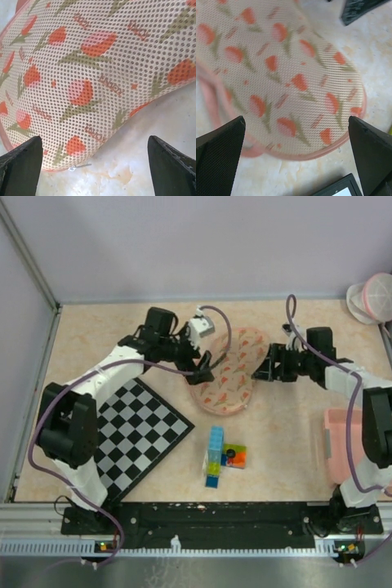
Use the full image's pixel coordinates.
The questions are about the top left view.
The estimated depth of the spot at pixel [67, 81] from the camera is 19.5 cm.
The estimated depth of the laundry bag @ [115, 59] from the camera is 17.0 cm.
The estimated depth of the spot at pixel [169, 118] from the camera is 19.6 cm.
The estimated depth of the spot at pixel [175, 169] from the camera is 9.5 cm.
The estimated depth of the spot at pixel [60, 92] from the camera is 20.2 cm.
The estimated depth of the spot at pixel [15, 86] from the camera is 23.6 cm.
